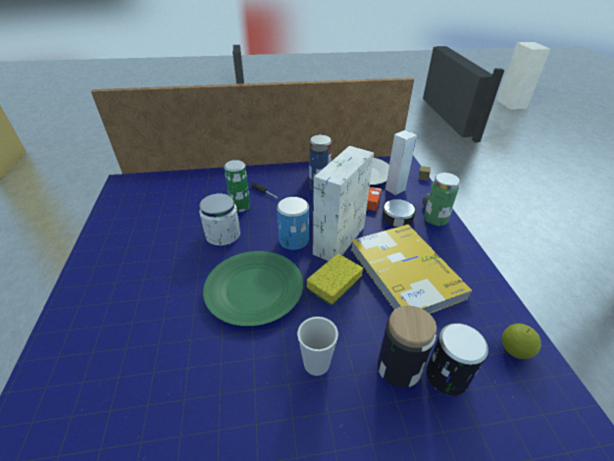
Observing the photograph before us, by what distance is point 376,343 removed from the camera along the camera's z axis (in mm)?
688

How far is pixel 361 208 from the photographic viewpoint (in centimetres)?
88.0

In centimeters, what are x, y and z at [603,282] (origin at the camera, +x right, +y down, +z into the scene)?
(147.6, 26.1, 177.0)

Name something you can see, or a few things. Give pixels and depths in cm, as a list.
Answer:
- can (398, 213): 94.6 cm
- jar (220, 219): 84.8 cm
- book (409, 270): 79.5 cm

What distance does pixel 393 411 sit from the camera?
0.589m

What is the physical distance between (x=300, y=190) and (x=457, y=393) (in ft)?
2.241

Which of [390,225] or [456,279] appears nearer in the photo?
[456,279]

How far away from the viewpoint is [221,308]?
739mm

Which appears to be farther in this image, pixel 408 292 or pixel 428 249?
pixel 428 249

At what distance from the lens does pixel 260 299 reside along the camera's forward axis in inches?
30.18

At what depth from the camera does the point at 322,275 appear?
0.781 metres

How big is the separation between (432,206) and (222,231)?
1.738ft

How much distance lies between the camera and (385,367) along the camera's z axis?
0.605 meters

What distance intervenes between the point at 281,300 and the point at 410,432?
1.114 ft

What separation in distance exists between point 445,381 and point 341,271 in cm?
29.9

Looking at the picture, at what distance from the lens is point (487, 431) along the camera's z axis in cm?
56.4

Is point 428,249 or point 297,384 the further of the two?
point 428,249

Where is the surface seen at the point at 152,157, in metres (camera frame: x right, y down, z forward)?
(-0.529, -0.249, 1.275)
